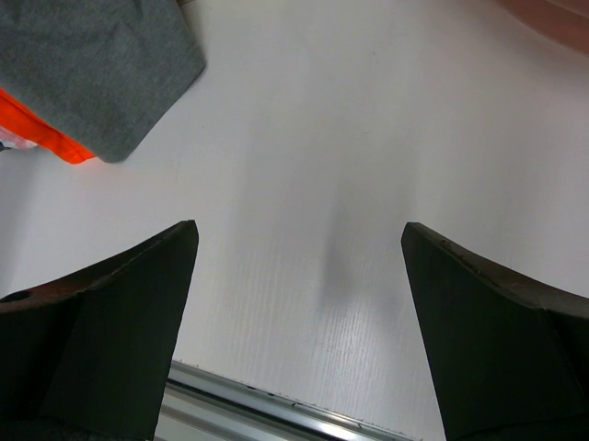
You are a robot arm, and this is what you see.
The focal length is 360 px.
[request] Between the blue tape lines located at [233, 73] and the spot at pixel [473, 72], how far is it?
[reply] no blue tape lines in view
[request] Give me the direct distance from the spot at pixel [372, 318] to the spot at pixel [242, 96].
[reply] about 25.1 cm
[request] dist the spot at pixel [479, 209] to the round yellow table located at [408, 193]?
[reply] no round yellow table in view
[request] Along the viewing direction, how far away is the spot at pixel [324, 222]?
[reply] about 31.5 cm
